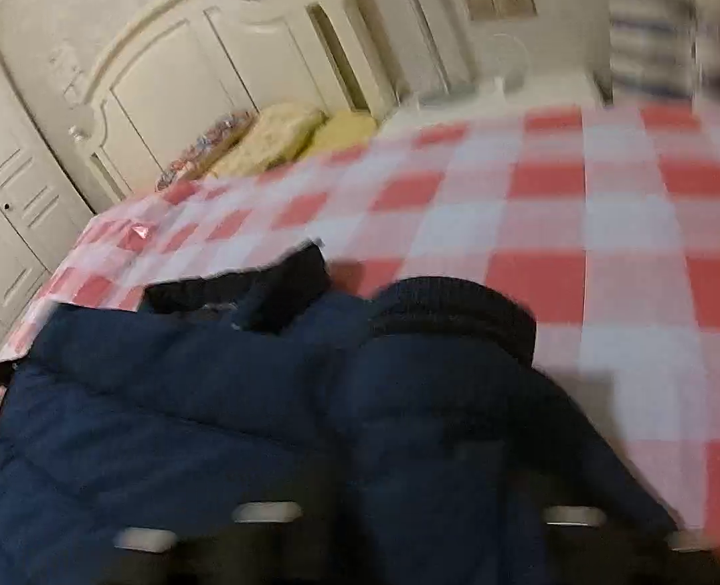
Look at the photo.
**Question:** For this image, determine the depth of pixel (149, 537). [cm]
**Answer:** 6.6

**Question:** So which is further, pixel (328, 109) or pixel (148, 264)?
**Answer:** pixel (328, 109)

**Question:** How far into the scene is pixel (294, 17), counting from the camera, in cm?
**Answer:** 98.2

**Question:** Tell me the distance from the viewpoint to pixel (433, 444). [cm]
**Answer:** 10.4

